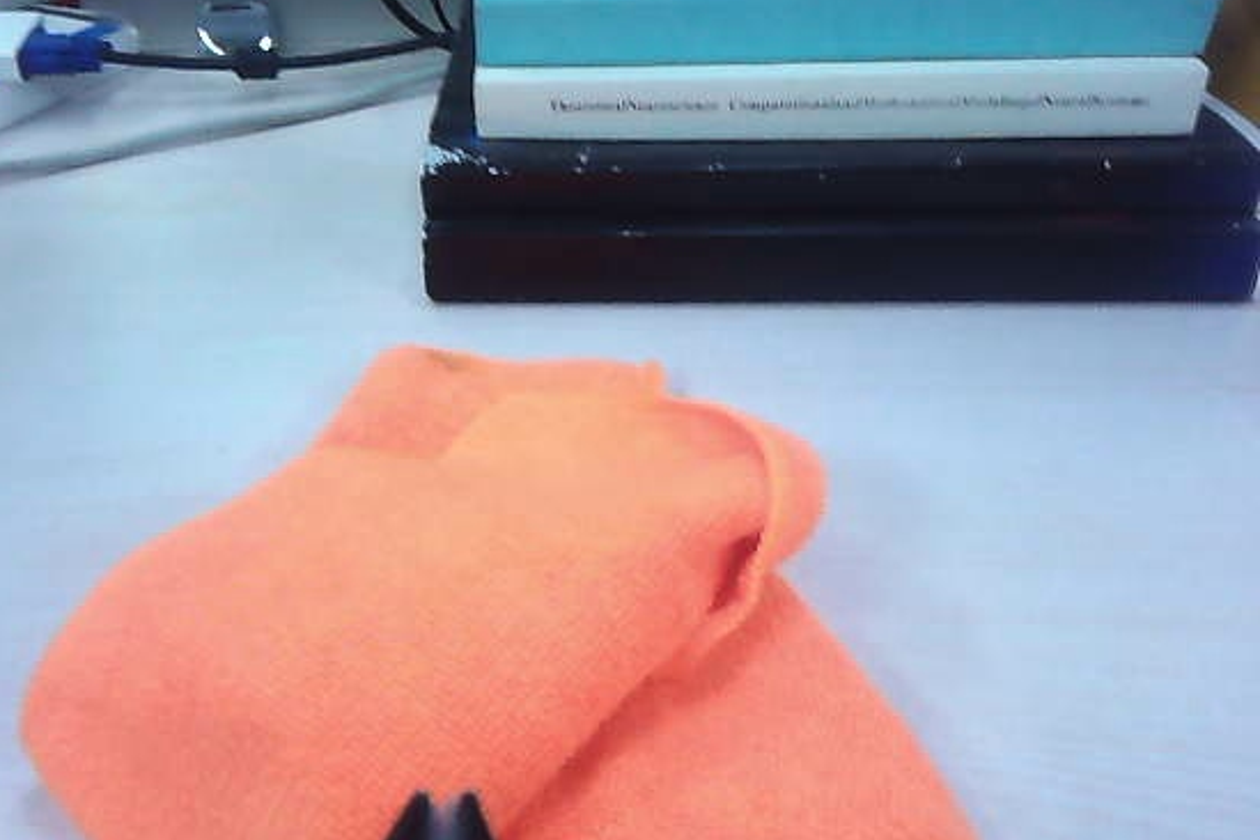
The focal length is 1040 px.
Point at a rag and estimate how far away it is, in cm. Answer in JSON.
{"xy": [506, 705], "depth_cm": 19.1}
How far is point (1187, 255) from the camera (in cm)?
36.2
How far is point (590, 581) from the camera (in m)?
0.21
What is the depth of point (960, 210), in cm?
36.7
